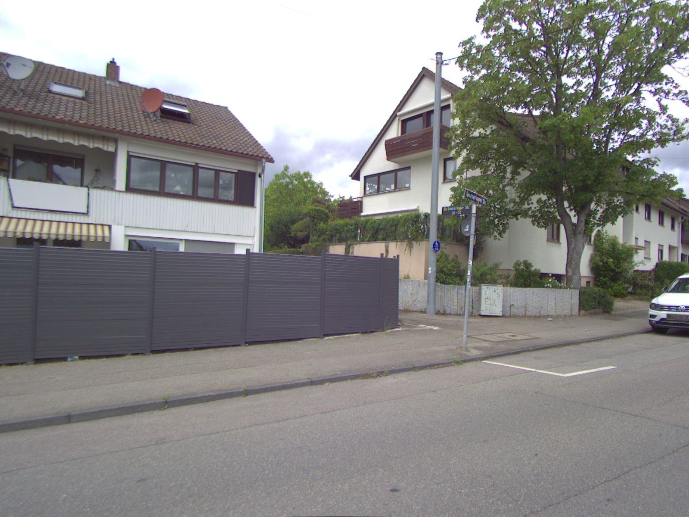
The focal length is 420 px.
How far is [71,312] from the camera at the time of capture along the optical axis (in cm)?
720

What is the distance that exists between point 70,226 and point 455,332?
11500mm

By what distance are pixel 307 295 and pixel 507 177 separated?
38.2ft

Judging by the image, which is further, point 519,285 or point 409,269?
point 409,269

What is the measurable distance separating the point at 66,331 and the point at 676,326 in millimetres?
15730

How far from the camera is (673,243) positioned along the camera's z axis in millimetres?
38694

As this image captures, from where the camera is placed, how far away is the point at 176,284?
8095 mm

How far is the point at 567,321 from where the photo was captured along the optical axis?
13.0m

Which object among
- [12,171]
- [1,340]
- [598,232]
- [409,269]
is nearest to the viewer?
[1,340]

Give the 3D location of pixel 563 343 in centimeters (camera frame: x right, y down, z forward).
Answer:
(503, 188, 979)

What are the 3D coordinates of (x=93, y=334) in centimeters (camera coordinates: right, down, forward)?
(-439, 127, 736)

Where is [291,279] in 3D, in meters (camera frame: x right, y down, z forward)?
(-1.17, 0.45, 9.32)

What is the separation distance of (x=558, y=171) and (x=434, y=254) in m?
5.25

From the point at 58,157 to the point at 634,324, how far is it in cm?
2078

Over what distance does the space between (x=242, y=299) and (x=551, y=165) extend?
37.4 feet

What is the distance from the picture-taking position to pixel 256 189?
16295mm

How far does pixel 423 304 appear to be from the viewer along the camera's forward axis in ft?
54.1

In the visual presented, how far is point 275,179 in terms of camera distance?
3155 centimetres

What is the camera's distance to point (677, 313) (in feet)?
37.1

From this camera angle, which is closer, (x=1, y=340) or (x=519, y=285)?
(x=1, y=340)

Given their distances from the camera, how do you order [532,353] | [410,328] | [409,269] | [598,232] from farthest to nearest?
[598,232]
[409,269]
[410,328]
[532,353]

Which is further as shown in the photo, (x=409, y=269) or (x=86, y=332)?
(x=409, y=269)

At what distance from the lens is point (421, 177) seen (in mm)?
23305
